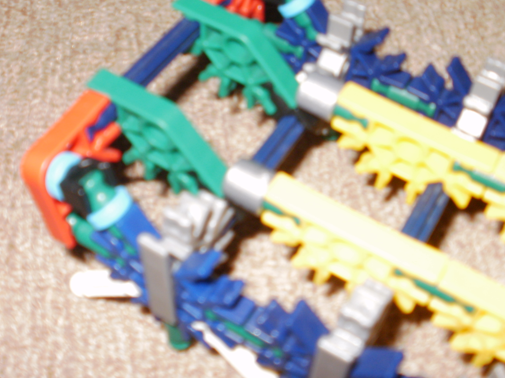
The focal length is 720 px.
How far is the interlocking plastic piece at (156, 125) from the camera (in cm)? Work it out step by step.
Edges: (97, 71), (197, 191)
Real size ≈ 3.6 cm
Size in the image = √((197 − 97)² + (191 − 71)²) = 156 px
Depth = focal length × real size / size in the image = 720 × 3.6 / 156 = 16.6 cm
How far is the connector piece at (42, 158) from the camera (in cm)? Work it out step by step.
Edges: (109, 98), (44, 223)
Real size ≈ 3.0 cm
Size in the image = √((109 − 44)² + (223 − 98)²) = 141 px
Depth = focal length × real size / size in the image = 720 × 3.0 / 141 = 15.3 cm
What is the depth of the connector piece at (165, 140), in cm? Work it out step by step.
Edges: (98, 70), (197, 190)
Real size ≈ 3.6 cm
Size in the image = √((197 − 98)² + (190 − 70)²) = 156 px
Depth = focal length × real size / size in the image = 720 × 3.6 / 156 = 16.6 cm
